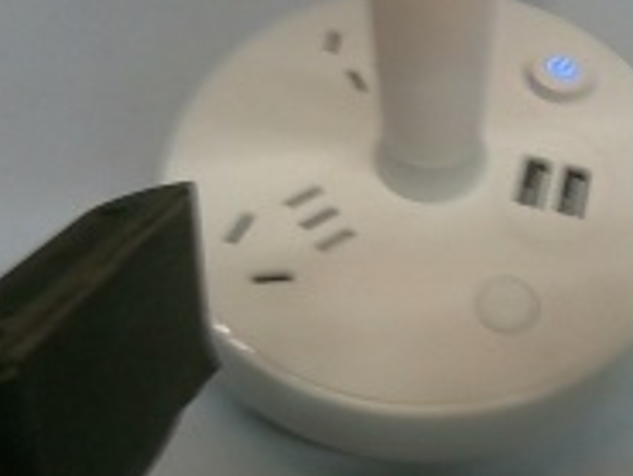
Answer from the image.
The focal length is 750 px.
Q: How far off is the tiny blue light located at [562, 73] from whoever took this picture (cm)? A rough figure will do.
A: 17 centimetres.
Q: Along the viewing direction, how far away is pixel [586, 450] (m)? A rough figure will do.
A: 0.15 metres.
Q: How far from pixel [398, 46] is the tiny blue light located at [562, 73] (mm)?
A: 63 millimetres.
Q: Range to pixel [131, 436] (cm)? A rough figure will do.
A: 8 centimetres.
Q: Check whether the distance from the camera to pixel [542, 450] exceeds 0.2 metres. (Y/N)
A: N.
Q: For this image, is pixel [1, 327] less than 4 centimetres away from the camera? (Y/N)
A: N.
